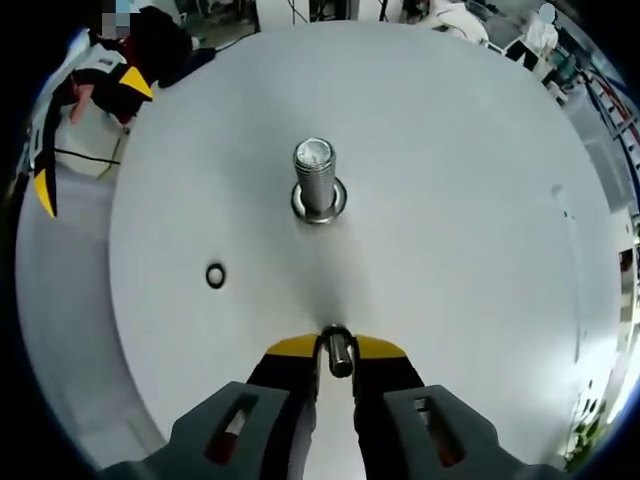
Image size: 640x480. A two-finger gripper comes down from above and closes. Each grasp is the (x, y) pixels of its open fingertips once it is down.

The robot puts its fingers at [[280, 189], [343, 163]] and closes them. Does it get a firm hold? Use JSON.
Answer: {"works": true}

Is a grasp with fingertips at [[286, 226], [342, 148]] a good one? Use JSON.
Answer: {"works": true}

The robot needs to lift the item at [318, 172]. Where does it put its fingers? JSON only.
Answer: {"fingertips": [[281, 187], [353, 182]]}

